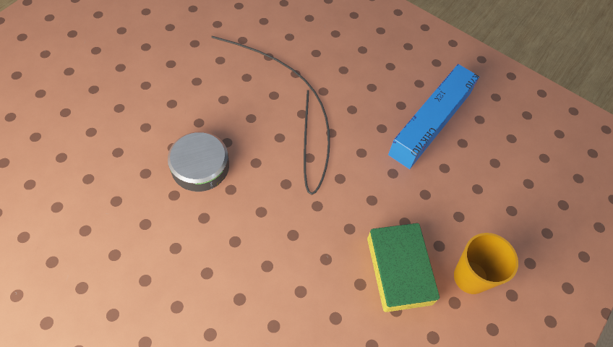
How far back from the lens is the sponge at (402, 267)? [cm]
I'd say 69.3 centimetres.

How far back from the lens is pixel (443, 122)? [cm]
I'd say 80.0 centimetres.

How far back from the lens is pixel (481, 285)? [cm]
I'd say 66.1 centimetres.

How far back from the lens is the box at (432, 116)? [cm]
I'd say 79.3 centimetres.

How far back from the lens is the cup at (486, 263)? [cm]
I'd say 71.7 centimetres.

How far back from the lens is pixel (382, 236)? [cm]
I'd say 71.2 centimetres.

